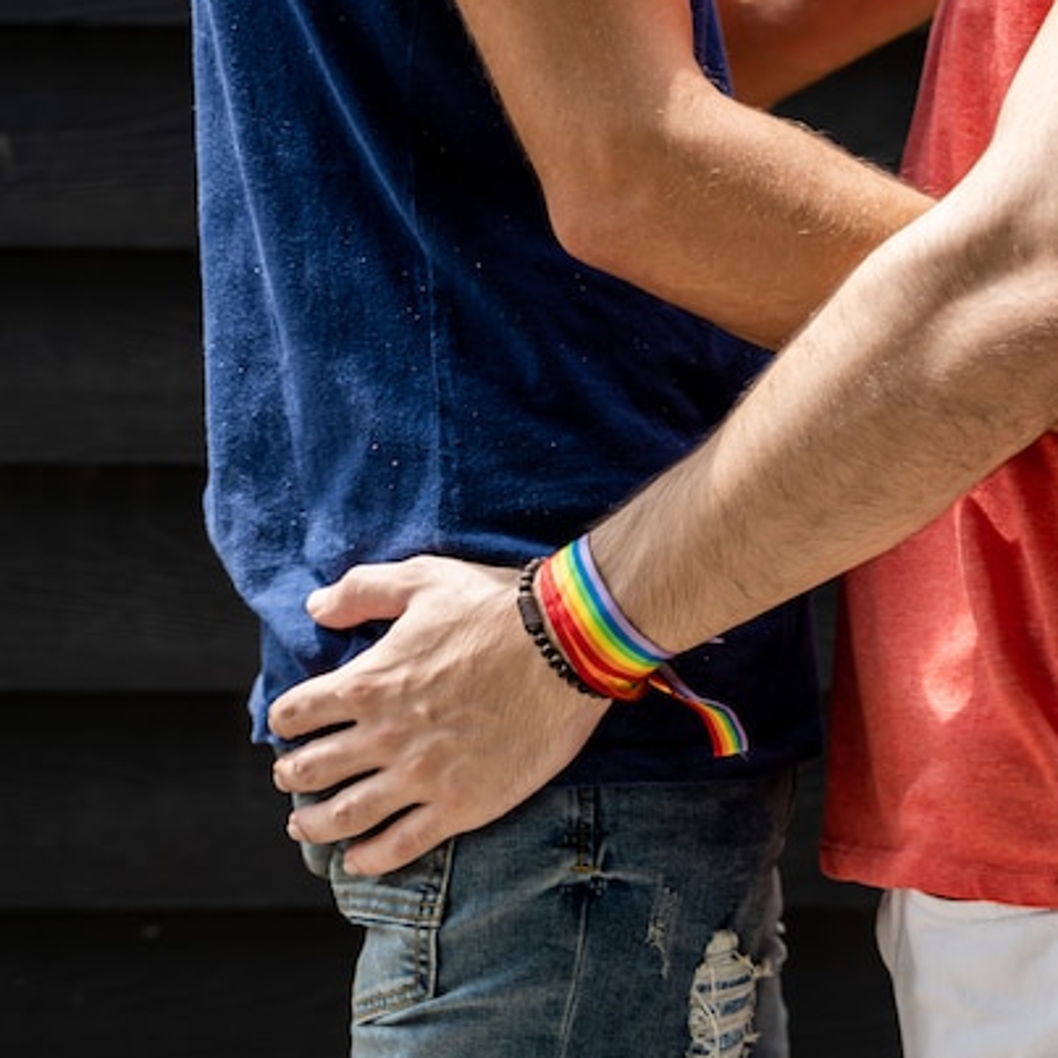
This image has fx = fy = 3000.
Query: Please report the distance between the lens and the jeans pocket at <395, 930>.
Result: 1.39m
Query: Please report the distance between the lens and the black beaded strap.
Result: 1.34m
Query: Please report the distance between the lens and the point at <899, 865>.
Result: 1.38m
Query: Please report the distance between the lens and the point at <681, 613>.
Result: 1.32m
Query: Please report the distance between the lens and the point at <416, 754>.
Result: 1.36m
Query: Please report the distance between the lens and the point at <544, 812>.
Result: 1.38m
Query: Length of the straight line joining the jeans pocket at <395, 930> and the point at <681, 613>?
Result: 0.22m
